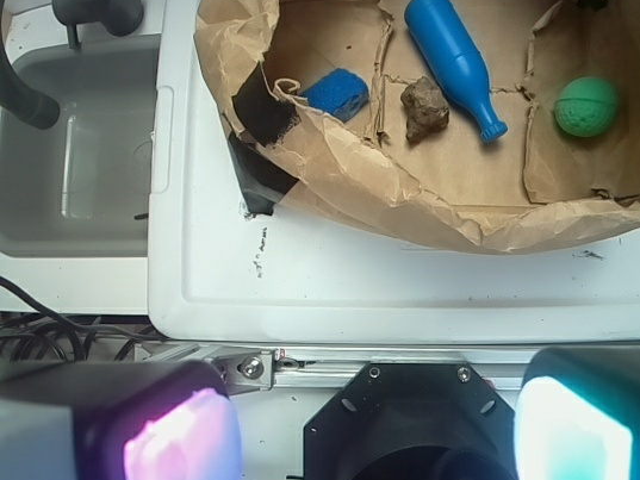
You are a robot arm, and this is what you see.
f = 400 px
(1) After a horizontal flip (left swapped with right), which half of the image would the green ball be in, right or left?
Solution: left
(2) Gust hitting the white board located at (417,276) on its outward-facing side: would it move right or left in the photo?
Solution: left
